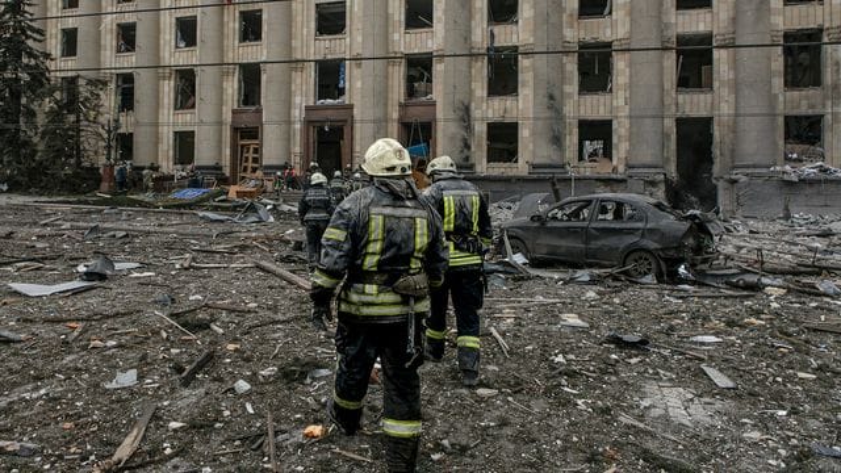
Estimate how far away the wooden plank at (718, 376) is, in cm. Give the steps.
Endpoints: (702, 364), (731, 389)
Actual span ≈ 35.1 cm
Span in pixels = √((731 - 702)² + (389 - 364)²) = 38 px
Focal length ≈ 560 px
Distance = focal length · actual span / span in pixels = 560 · 35.1 / 38 = 517.3 cm
